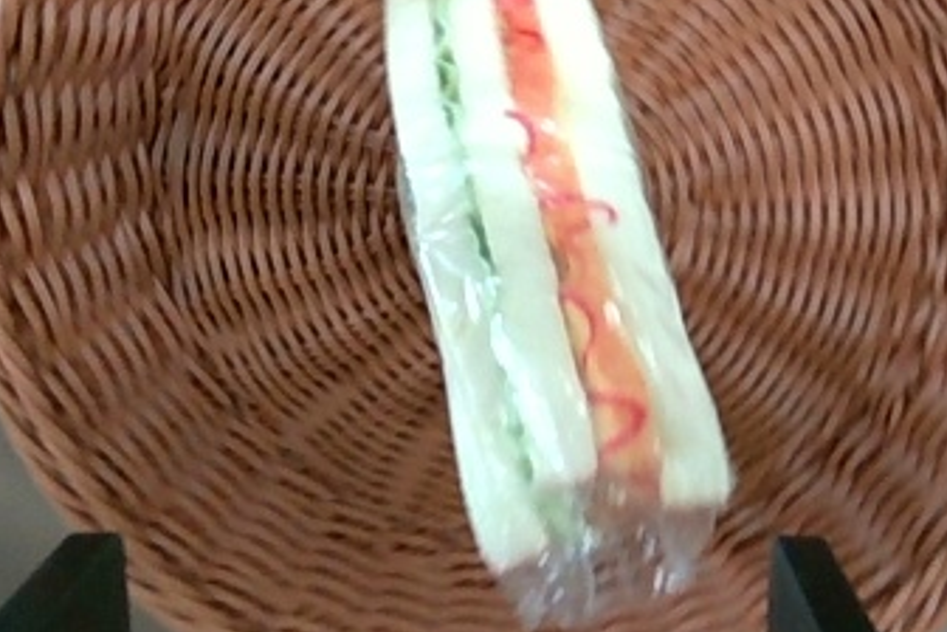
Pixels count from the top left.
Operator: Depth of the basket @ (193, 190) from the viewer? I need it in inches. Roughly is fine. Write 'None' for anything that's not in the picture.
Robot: Roughly 12 inches.
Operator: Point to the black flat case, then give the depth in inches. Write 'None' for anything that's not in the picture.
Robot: None
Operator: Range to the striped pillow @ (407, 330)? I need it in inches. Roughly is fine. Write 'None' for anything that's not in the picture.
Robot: None
